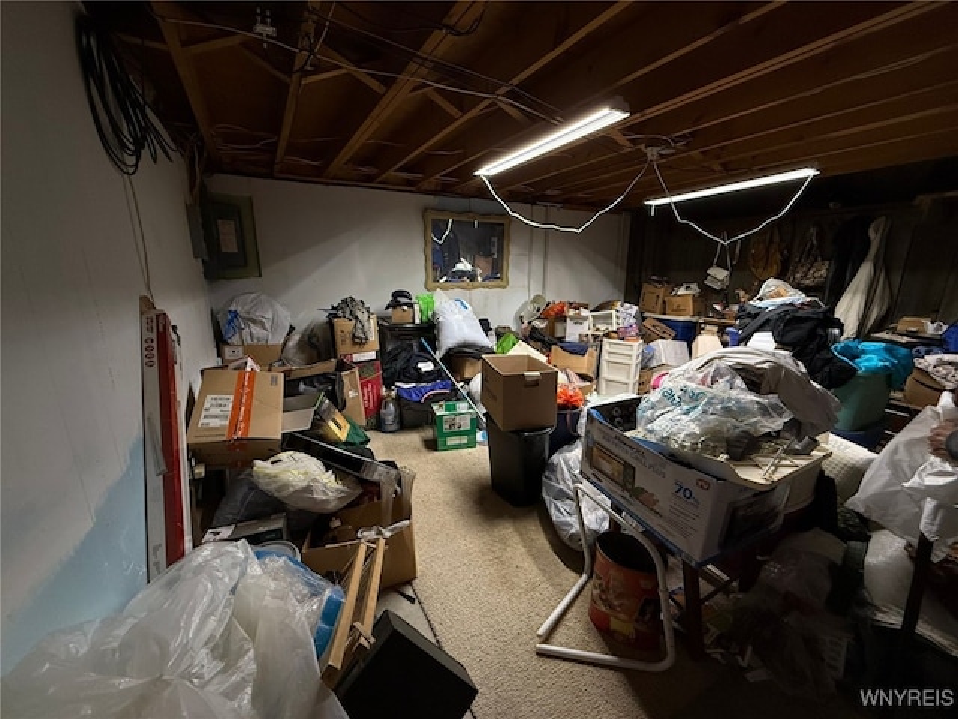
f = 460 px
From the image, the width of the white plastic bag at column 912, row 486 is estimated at 0.37 meters.
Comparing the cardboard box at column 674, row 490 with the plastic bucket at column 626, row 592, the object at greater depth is the plastic bucket.
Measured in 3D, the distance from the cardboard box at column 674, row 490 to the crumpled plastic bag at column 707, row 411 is 0.24 meters.
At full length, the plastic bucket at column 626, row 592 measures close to 0.40 meters.
